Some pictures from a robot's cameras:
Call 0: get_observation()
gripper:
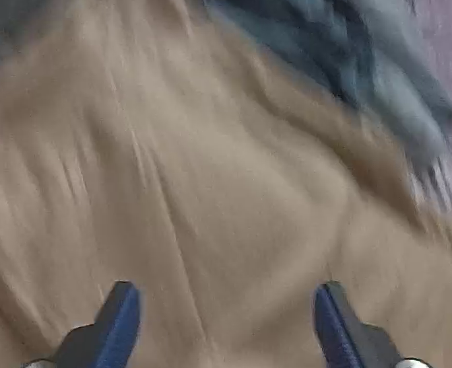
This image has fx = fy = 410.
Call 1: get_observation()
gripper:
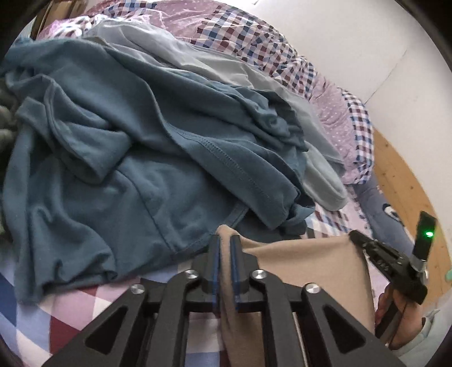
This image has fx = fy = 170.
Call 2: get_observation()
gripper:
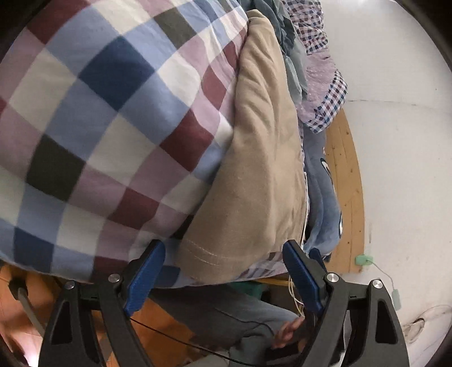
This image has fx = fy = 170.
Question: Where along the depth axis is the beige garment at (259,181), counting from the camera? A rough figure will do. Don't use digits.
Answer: eleven centimetres

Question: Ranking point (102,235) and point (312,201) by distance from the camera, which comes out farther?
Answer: point (312,201)

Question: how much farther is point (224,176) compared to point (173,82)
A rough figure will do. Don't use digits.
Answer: four centimetres

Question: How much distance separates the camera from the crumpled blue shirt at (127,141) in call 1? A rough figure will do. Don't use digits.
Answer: twelve centimetres

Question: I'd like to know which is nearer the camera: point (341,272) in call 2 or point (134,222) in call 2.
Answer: point (134,222) in call 2

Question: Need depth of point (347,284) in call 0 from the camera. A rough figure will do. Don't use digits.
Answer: twenty-six centimetres

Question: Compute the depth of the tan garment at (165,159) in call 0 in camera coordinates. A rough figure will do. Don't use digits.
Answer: twenty-three centimetres

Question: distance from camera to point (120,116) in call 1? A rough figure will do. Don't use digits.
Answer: twelve centimetres

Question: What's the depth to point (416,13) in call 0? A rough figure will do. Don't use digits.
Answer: eighty-six centimetres

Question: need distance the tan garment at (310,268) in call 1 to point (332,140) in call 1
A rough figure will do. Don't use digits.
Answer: sixty-four centimetres

